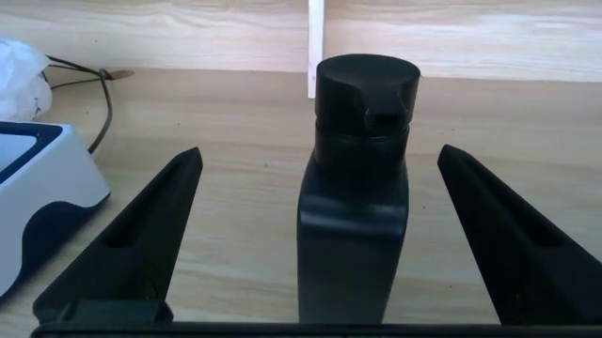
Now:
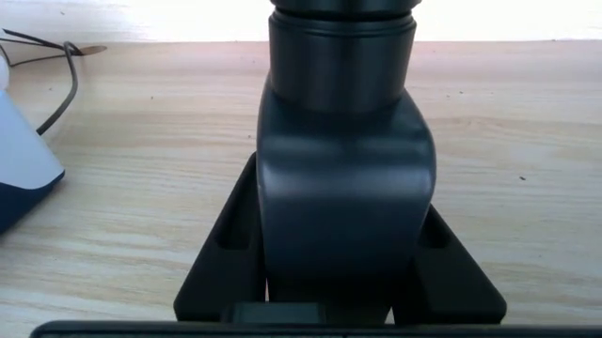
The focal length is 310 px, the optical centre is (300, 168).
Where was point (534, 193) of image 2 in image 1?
hidden
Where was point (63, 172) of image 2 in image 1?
[109, 192]
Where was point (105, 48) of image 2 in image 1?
[133, 73]
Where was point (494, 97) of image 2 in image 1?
[482, 135]
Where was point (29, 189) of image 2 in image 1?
[86, 207]
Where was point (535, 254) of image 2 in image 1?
hidden
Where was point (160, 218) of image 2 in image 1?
[192, 236]
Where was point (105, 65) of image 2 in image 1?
[134, 90]
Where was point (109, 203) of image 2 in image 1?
hidden
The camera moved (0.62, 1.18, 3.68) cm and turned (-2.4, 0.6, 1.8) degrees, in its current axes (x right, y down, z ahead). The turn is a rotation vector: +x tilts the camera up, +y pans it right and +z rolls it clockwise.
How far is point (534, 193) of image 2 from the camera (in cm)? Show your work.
Same point in image 1: hidden, so can't triangulate
Depth by eye ≈ 18.7 cm
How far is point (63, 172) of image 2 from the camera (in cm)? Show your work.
Same point in image 1: (109, 192)
Lens distortion: small
Corrected for the turn = (109, 192) rotated by (2.4, -0.6, -1.8) degrees = (106, 185)
Disparity in x = 106 - 63 = 43 px
Pixels from centre = 106 - 300 = -194 px
Depth = (focal length · move right - pixels from centre · move ahead) / disparity = (310 · 0.62 - (-194) · 3.68) / 43 = (192.2 - (-713.92)) / 43 = 906.12 / 43 = 21.1 cm
